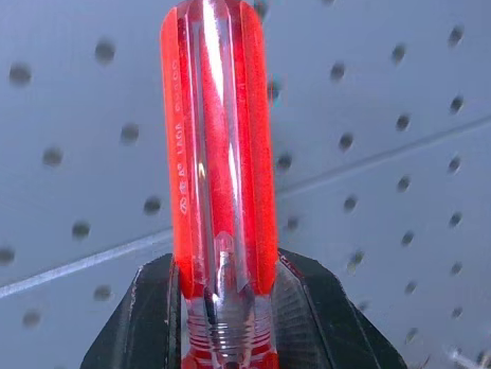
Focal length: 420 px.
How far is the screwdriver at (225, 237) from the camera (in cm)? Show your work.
Physical size: about 2.2 cm
Edges: (174, 241), (276, 234)
Size in pixels = sqrt((276 - 174)^2 + (241 - 234)^2) = 102 px
Depth = focal length * physical size / size in pixels = 420 * 2.2 / 102 = 9.1 cm
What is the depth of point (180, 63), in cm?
8.6
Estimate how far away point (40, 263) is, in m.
0.147
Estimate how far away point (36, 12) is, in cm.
12.3
